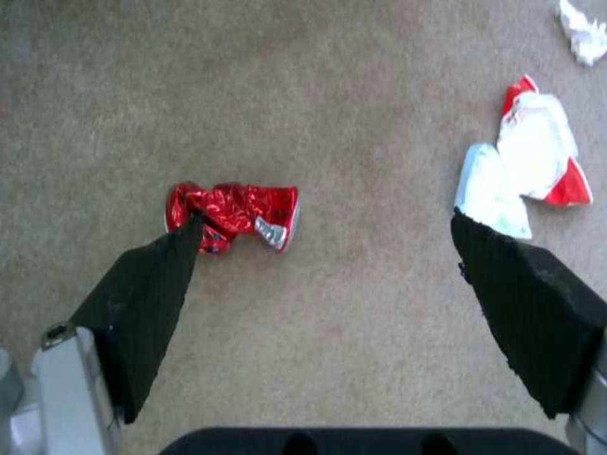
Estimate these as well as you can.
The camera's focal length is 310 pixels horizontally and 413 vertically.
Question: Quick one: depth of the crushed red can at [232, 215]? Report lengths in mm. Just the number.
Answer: 290

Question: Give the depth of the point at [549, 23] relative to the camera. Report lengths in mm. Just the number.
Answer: 498

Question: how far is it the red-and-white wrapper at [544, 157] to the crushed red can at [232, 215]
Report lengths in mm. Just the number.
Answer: 377

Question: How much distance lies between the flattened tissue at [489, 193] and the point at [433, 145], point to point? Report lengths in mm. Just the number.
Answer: 79

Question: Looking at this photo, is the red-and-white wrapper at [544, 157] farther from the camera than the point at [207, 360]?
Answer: Yep.

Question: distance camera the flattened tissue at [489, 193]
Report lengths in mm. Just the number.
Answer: 365

